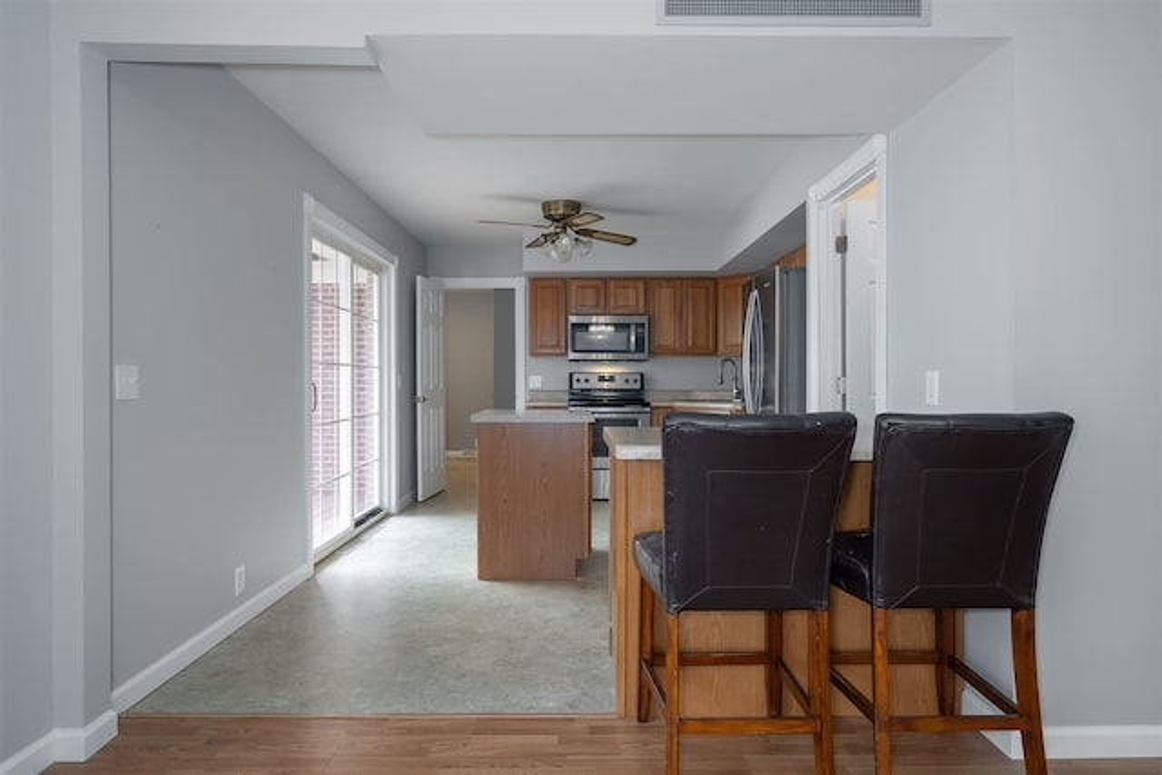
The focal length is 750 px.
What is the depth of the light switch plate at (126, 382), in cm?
241.6
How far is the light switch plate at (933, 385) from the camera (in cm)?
246.5
